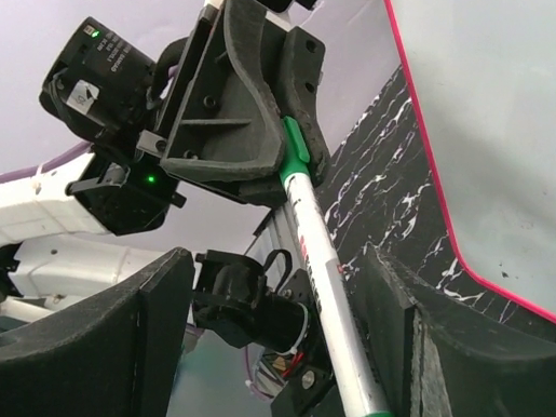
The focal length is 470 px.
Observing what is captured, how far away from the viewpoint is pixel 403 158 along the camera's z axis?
0.560 meters

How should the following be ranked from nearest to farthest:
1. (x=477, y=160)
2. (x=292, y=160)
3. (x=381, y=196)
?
(x=292, y=160) → (x=477, y=160) → (x=381, y=196)

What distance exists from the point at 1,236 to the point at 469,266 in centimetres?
41.8

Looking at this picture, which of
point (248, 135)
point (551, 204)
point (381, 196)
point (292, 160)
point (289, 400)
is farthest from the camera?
point (381, 196)

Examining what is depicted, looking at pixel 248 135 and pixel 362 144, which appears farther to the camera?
pixel 362 144

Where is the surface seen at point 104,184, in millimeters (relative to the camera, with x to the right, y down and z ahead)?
(-128, -18, 353)

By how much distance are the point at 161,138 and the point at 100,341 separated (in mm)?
173

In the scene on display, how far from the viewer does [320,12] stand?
686 millimetres

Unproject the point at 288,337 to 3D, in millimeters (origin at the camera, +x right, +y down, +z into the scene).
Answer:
(13, 146, 534)

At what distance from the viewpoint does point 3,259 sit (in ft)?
1.617

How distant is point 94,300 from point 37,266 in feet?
1.473

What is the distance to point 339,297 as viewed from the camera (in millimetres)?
128

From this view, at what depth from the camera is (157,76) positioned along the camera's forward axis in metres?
0.300

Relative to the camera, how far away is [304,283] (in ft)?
2.007

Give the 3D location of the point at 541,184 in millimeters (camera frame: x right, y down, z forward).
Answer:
(138, -13, 237)

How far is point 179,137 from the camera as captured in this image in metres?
0.231

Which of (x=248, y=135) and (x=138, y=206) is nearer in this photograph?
(x=248, y=135)

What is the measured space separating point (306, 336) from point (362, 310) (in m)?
0.084

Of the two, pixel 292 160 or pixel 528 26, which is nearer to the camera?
pixel 292 160

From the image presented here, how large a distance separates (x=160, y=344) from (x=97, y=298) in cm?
1.8

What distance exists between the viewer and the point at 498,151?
25.8 cm

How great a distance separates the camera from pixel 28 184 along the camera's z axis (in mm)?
411

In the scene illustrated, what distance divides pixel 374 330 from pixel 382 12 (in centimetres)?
66.9
